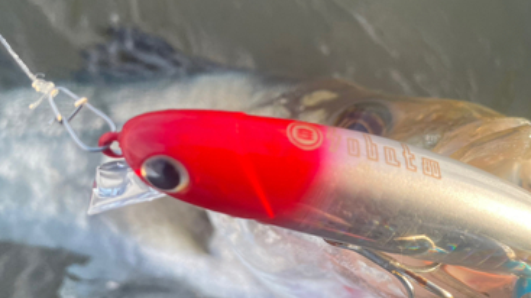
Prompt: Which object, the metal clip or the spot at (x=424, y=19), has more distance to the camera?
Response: The spot at (x=424, y=19).

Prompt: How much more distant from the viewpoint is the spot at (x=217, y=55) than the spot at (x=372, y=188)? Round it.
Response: 3 inches.

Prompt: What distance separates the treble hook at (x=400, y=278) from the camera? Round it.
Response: 5 inches.

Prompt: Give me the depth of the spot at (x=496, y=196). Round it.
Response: 4 inches.

